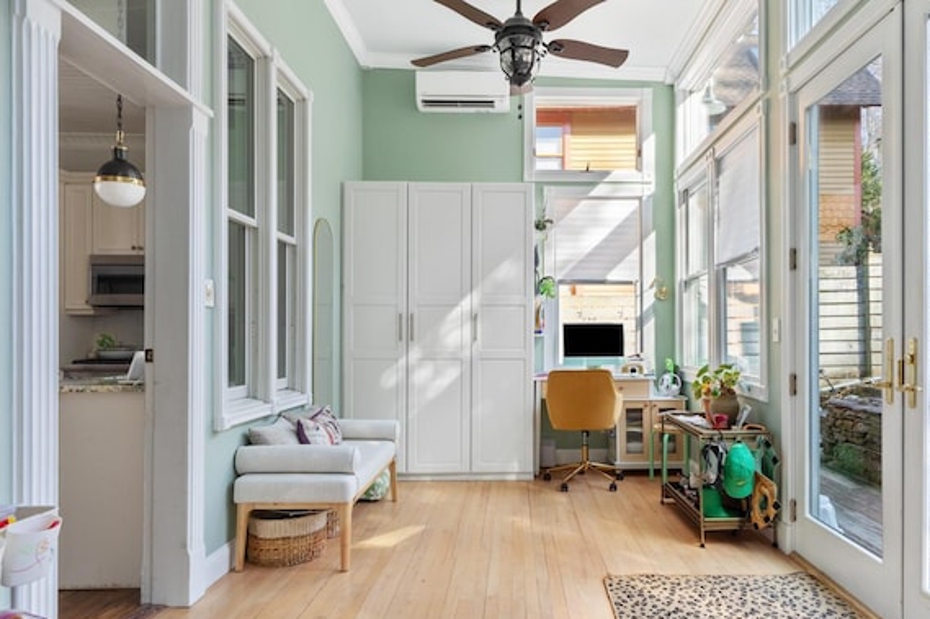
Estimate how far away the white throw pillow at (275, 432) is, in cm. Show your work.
Edge pixels: (246, 434), (296, 431)
Real span ~ 26.0 cm
Span in pixels = sqrt((296 - 246)**2 + (434 - 431)**2) = 50 px
Focal length ~ 600 px
Distance = focal length * real span / span in pixels = 600 * 26.0 / 50 = 312.0 cm
